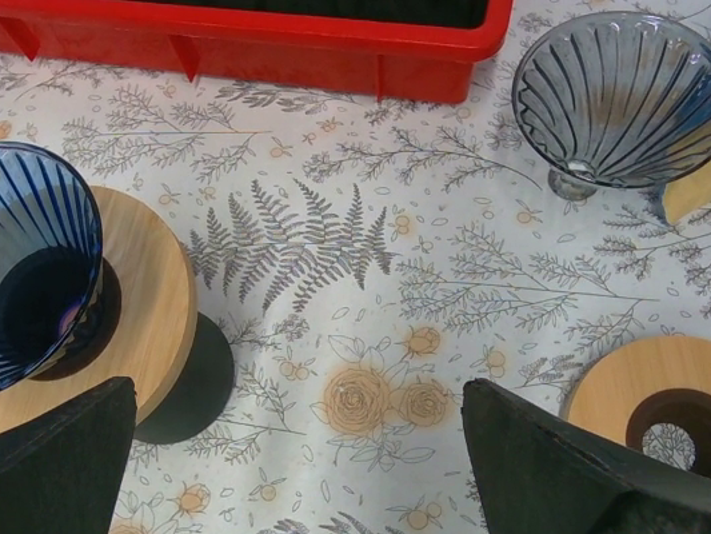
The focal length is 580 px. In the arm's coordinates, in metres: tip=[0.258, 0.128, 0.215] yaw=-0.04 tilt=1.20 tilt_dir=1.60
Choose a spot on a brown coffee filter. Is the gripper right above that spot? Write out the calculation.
Brown coffee filter: at (678, 381)
Where the gripper would land: (358, 460)
Error right in the image: about 0.175 m
Error up in the image: about 0.037 m
Image right, in the arm's axes = (cos(yaw), sin(yaw)) = (cos(-0.04), sin(-0.04)) = (0.999, -0.040)
Image up, in the arm's axes = (-sin(yaw), cos(yaw)) = (0.040, 0.999)
Move = error right * image right + error up * image up = 0.175 * (0.999, -0.040) + 0.037 * (0.040, 0.999) = (0.176, 0.030) m
New position = tip + move = (0.258, 0.128) + (0.176, 0.030) = (0.434, 0.158) m
Length of the move = sqrt(0.176^2 + 0.030^2) = 0.179 m
Lined up (within 0.02 m)? 0.179 >= 0.02, so no
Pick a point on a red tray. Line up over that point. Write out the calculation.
Red tray: at (387, 60)
Where the gripper would land: (358, 460)
Error right in the image: about 0.030 m
Error up in the image: about 0.246 m
Image right, in the arm's axes = (cos(yaw), sin(yaw)) = (cos(-0.04), sin(-0.04)) = (0.999, -0.040)
Image up, in the arm's axes = (-sin(yaw), cos(yaw)) = (0.040, 0.999)
Move = error right * image right + error up * image up = 0.030 * (0.999, -0.040) + 0.246 * (0.040, 0.999) = (0.040, 0.245) m
New position = tip + move = (0.258, 0.128) + (0.040, 0.245) = (0.298, 0.373) m
Length of the move = sqrt(0.040^2 + 0.245^2) = 0.248 m
Lined up before moving (within 0.02 m)? 0.248 >= 0.02, so no
